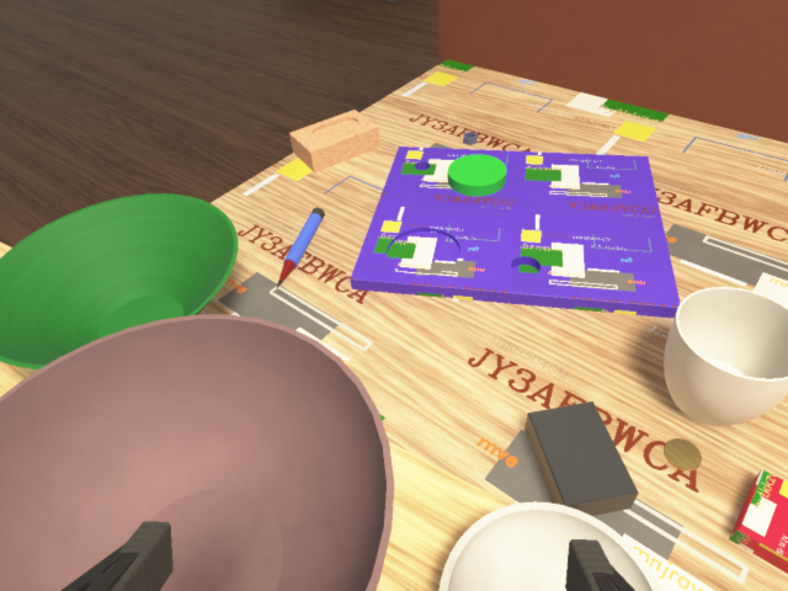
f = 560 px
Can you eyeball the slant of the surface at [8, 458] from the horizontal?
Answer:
69°.
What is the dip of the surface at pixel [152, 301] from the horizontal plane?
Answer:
2°.
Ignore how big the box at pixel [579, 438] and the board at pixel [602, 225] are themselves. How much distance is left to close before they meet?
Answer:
8.6 centimetres.
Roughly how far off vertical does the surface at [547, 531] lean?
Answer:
37°.
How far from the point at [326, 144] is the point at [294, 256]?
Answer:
14.3 centimetres.
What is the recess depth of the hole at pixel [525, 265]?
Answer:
0.8 centimetres.
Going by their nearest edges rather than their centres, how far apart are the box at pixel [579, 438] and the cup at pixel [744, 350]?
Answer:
4.4 centimetres.
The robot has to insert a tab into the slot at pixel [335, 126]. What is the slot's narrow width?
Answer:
2.1 centimetres.
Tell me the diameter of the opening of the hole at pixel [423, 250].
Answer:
5.4 centimetres.
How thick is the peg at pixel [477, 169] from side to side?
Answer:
4.9 centimetres.
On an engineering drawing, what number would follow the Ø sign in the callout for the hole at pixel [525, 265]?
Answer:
2.0 centimetres.
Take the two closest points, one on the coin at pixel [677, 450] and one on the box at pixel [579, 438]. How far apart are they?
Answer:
3.0 centimetres.
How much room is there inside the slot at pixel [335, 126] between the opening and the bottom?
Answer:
0.3 centimetres.
